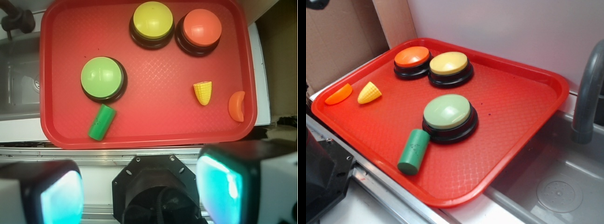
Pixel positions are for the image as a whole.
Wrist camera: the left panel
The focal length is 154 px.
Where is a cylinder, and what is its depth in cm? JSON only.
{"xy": [101, 122], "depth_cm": 26.9}
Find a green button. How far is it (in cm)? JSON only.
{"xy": [103, 77], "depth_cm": 26.5}
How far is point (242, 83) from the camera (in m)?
0.301
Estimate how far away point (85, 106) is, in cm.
29.6
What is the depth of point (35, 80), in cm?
30.0
